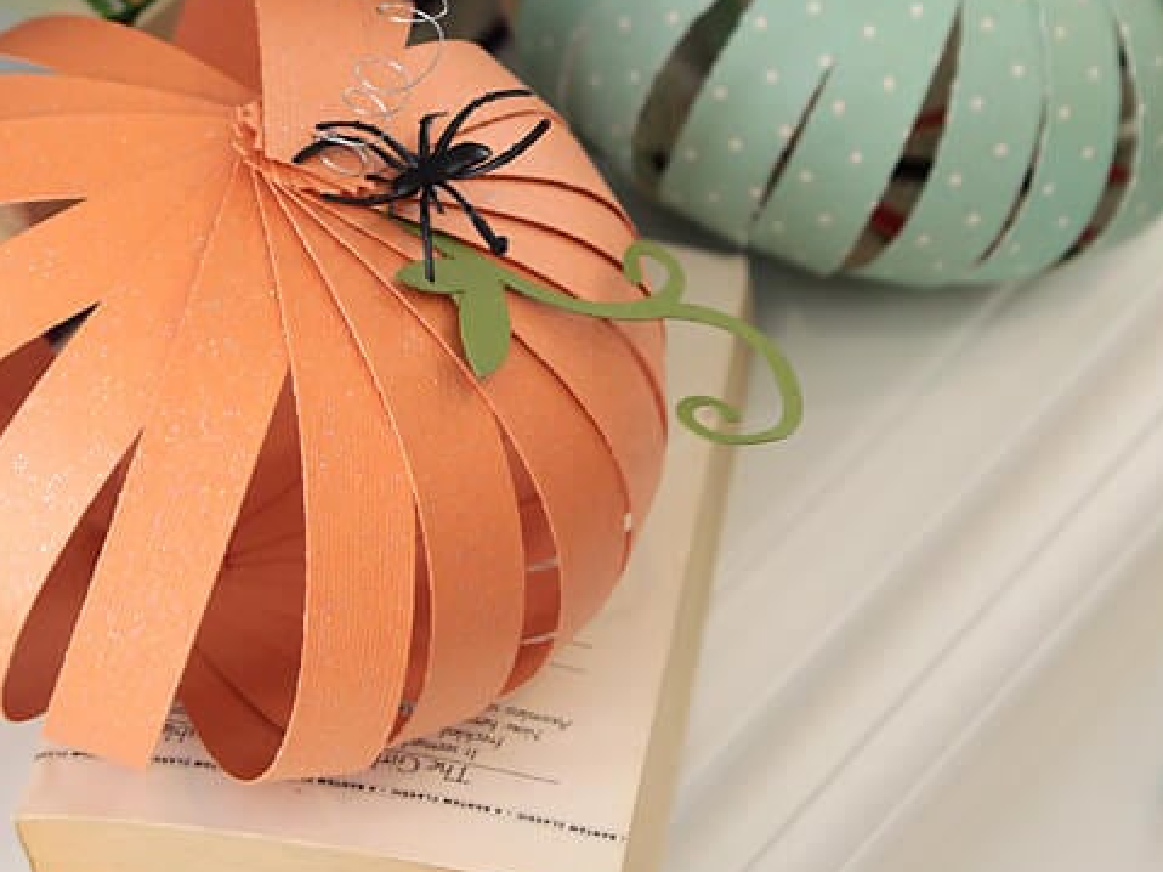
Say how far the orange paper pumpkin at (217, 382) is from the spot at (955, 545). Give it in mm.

approx. 192 millimetres

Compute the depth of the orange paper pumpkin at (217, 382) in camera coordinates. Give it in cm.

approx. 53.6 centimetres

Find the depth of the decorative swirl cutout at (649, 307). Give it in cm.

approx. 55.9 centimetres

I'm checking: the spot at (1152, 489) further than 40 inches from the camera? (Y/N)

N

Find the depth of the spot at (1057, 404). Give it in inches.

approx. 27.0 inches

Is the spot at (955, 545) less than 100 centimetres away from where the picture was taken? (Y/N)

Y

